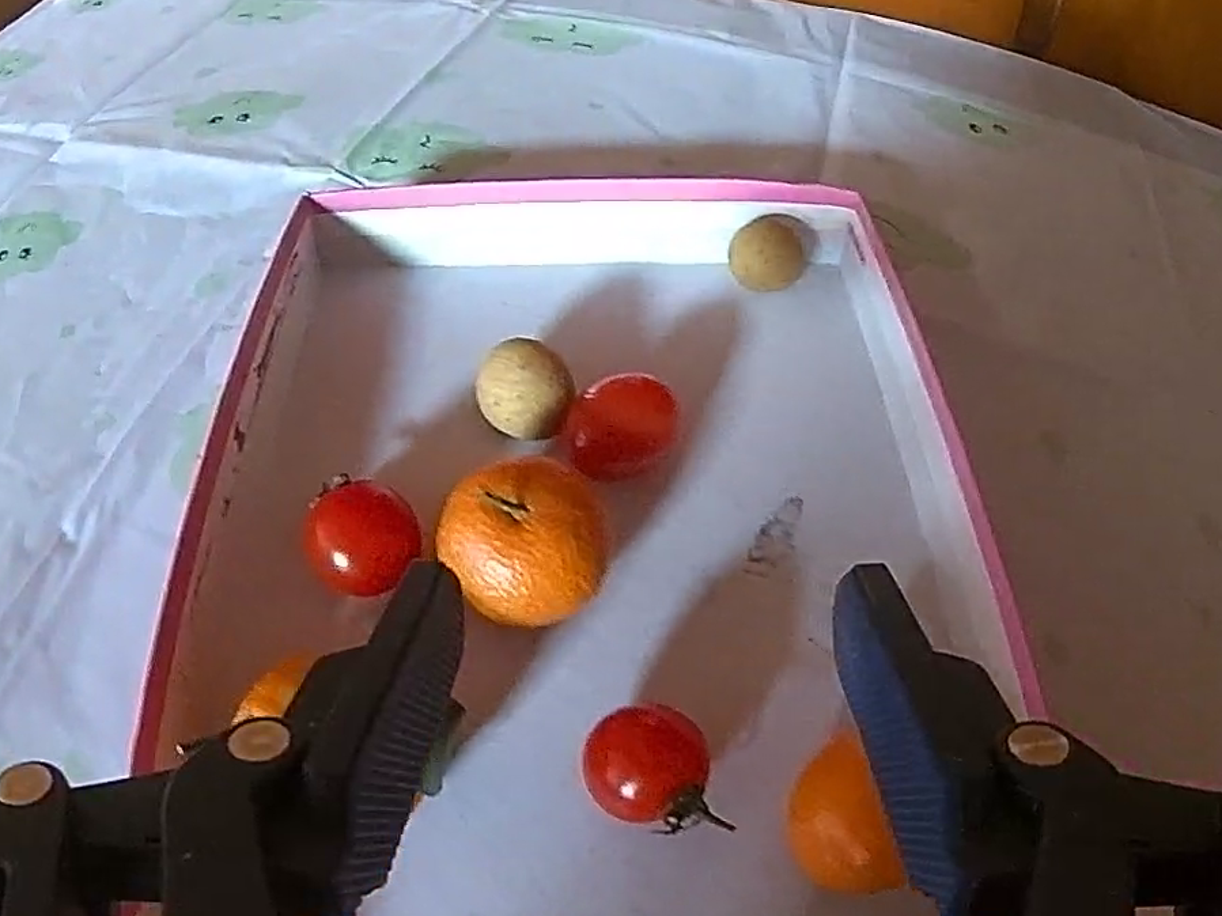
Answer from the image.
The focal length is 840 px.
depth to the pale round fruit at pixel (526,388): 21.4 cm.
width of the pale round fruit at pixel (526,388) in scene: 2.5 cm.
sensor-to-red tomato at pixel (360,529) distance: 18.1 cm.
